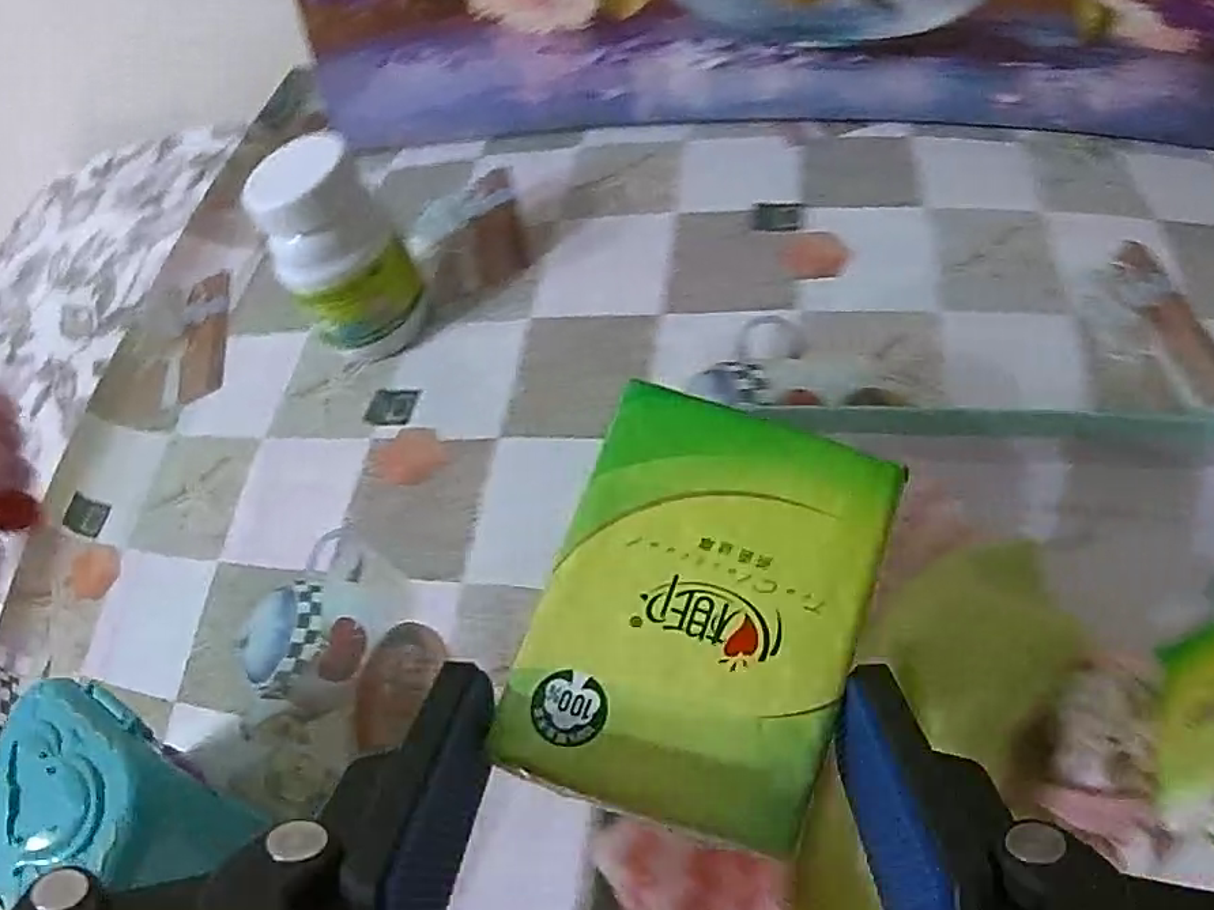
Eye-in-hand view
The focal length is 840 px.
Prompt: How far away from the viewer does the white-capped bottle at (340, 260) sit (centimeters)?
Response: 33.3cm

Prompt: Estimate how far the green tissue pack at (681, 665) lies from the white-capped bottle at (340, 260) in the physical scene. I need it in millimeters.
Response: 283mm

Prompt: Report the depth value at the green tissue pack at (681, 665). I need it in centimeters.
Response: 11.2cm

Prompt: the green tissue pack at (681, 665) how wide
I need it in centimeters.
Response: 4.4cm

